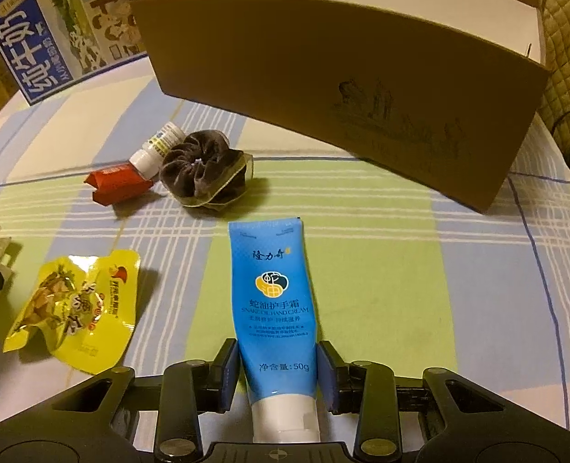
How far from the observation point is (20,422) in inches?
1.86

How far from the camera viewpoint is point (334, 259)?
20.5 cm

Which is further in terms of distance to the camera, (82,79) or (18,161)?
(82,79)

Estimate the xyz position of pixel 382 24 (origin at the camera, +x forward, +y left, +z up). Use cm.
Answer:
(15.8, -5.3, 11.4)

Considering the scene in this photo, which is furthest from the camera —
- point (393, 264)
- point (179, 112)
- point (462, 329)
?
point (179, 112)

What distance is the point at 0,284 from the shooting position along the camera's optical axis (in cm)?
19.6

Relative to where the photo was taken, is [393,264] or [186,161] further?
[186,161]

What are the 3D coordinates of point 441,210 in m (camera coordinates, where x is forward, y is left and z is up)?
(0.219, -0.108, 0.016)

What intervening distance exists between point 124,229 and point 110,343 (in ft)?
0.304

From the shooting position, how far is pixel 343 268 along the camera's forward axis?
0.201 m

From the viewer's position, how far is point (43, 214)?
10.22 inches

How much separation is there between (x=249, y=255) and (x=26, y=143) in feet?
1.225

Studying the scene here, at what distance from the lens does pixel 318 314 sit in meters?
0.185

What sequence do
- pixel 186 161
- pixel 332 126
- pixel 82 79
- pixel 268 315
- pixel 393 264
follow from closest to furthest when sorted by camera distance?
pixel 268 315, pixel 393 264, pixel 186 161, pixel 332 126, pixel 82 79

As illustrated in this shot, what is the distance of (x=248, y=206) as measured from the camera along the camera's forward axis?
0.236 metres

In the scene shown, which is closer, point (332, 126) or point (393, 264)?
point (393, 264)

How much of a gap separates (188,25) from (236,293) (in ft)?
0.732

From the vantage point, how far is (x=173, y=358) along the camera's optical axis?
17.4cm

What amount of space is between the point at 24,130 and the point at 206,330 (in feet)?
1.372

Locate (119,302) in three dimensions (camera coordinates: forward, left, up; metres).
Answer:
(0.188, 0.101, -0.041)

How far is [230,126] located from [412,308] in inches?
8.33

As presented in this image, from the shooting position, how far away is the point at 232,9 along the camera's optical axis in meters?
0.204

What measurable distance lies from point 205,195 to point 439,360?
169mm
